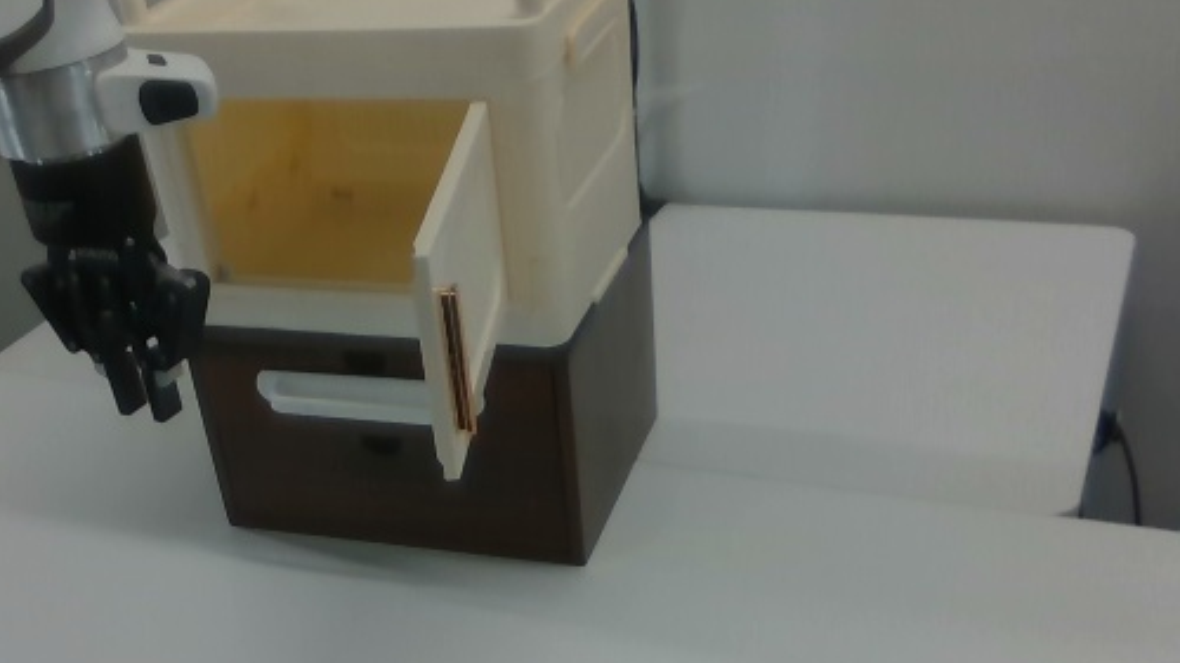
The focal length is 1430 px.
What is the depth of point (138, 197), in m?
0.834
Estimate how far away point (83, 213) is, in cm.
81.8
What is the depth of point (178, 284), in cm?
83.8
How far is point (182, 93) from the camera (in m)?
0.804
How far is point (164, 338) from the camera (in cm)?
86.4
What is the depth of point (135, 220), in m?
0.835
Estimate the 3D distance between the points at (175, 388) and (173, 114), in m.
0.174
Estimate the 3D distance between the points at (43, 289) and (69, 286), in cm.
3.5
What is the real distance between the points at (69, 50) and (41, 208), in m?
0.094
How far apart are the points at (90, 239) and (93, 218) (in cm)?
1.3
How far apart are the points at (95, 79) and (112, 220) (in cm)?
8.0
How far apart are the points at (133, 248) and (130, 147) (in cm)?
5.8
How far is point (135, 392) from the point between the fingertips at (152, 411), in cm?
1.8
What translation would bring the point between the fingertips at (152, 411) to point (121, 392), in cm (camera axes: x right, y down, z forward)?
-1.9, -1.2, -0.5
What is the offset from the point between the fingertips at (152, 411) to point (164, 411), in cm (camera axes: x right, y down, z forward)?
1.1, 0.1, -2.0
